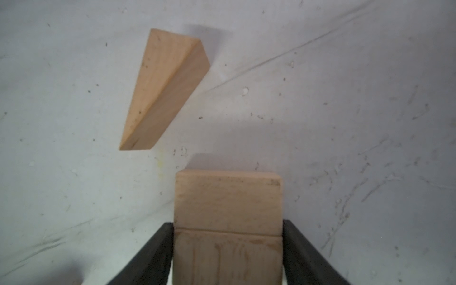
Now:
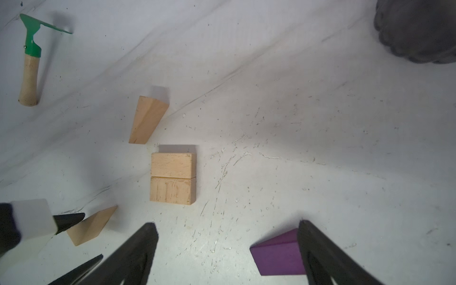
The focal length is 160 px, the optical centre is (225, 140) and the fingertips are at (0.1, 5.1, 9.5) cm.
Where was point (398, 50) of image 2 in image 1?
out of view
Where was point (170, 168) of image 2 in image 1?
[227, 210]
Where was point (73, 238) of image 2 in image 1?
out of view
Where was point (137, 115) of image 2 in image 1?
[146, 77]
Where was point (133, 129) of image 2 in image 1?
[134, 114]
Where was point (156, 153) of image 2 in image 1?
[188, 174]
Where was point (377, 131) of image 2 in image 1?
out of view
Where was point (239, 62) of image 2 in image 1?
out of view
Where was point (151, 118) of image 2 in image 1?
[175, 88]
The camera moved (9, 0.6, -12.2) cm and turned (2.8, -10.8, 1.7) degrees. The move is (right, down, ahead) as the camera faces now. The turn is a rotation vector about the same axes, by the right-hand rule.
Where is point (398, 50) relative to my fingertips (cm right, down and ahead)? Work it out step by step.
Same point in image 1: out of view, so can't triangulate
Depth ≈ 15.4 cm
Right of the camera ≈ 16.7 cm
Down from the camera ≈ -8.1 cm
From the fingertips = (right, down, depth) − fingertips = (16.7, -8.1, 15.4) − (0.1, 5.1, 9.5) = (16.6, -13.2, 5.9) cm
Would closing now pinch that exact spot? no
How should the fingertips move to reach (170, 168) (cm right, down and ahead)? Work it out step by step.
Same point in image 1: (227, 210)
Lens distortion: small
Corrected for the turn = (227, 210) rotated by (-2.8, 10.8, -1.7) degrees = (260, 221)
Shift in x = 260 − 170 = 90 px
Pixels from centre = 260 − 225 = 35 px
Depth = (focal length × move right − pixels from centre × move ahead) ÷ shift = (160 × 9 − 35 × (-12.2)) ÷ 90 = (1440 − (-427)) ÷ 90 = 1867 ÷ 90 = 20.7 cm
Right of the camera ≈ -7.1 cm
Down from the camera ≈ 3.4 cm
From the fingertips = (right, down, depth) − fingertips = (-7.1, 3.4, 20.7) − (0.1, 5.1, 9.5) = (-7.2, -1.7, 11.2) cm
Would closing now pinch that exact spot? no
